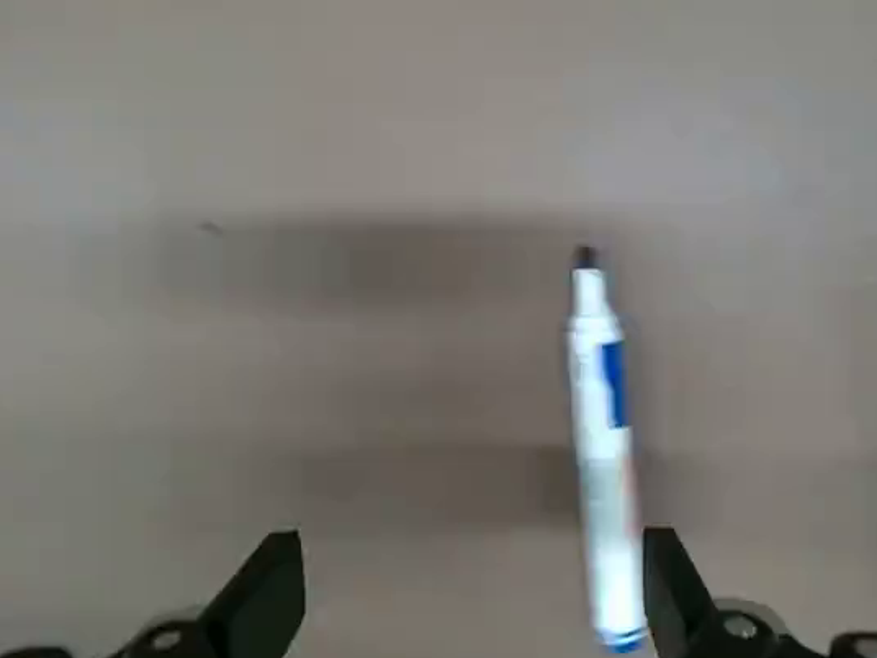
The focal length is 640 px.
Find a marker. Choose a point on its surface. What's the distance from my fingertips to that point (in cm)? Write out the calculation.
Where the fingertips would meet: at (477, 537), depth ≈ 15.6 cm
Marker: at (596, 336), depth ≈ 20.5 cm
Forward = object depth − fingertip depth = 20.5 − 15.6 = 4.9 cm
Right of the fingertips ≈ 3.6 cm
Down from the fingertips ≈ -4.8 cm
Total distance = √(forward² + right² + down²) = √(4.9² + 3.6² + (-4.8)²) = 7.7 cm
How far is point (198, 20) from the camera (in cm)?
20.5
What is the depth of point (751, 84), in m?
0.20
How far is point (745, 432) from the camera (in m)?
0.21
